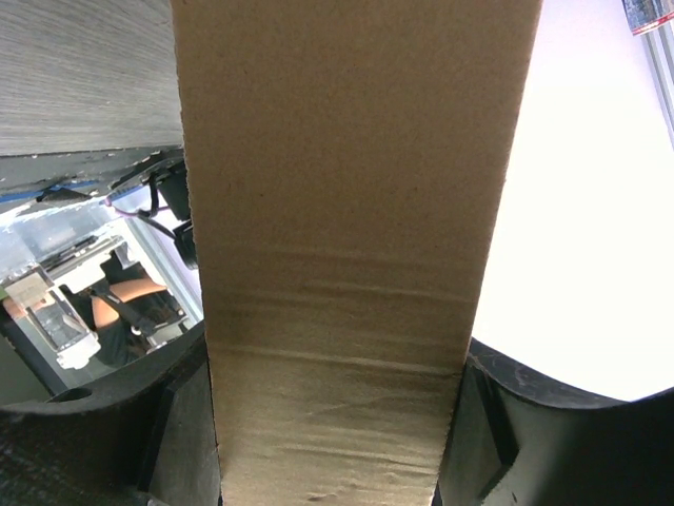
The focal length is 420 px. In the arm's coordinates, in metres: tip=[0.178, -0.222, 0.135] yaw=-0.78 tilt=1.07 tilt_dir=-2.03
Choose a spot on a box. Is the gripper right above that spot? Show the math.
Box: pixel (350, 125)
Going straight down, the gripper lands: above the image
Offset right in the image ≈ 0.034 m
Offset up in the image ≈ 0.068 m, after correcting for the viewing angle (in raw pixels, the point is below the landing spot)
Image right, in the arm's axes = (cos(yaw), sin(yaw)) = (cos(-0.78), sin(-0.78)) = (0.711, -0.703)
Image up, in the arm's axes = (-sin(yaw), cos(yaw)) = (0.703, 0.711)
Move = offset right * image right + offset up * image up = 0.034 * (0.711, -0.703) + 0.068 * (0.703, 0.711) = (0.072, 0.024) m
New position = tip + move = (0.178, -0.222) + (0.072, 0.024) = (0.250, -0.198) m
Length of the move = sqrt(0.072^2 + 0.024^2) = 0.076 m
Lined up (within 0.02 m)? 0.076 >= 0.02, so no
